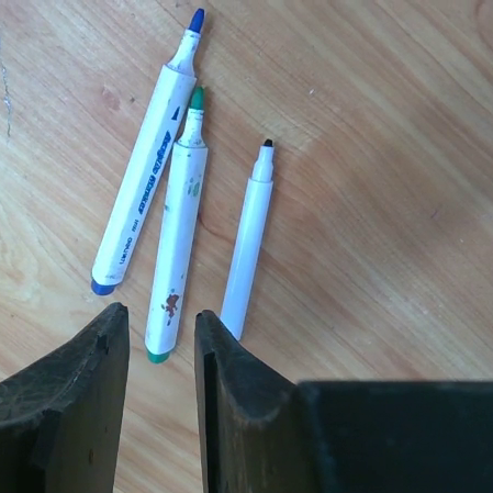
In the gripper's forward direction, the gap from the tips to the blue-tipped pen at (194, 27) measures 76 millimeters.
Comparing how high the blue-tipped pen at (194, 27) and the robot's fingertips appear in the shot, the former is higher.
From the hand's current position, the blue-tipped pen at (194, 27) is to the right.
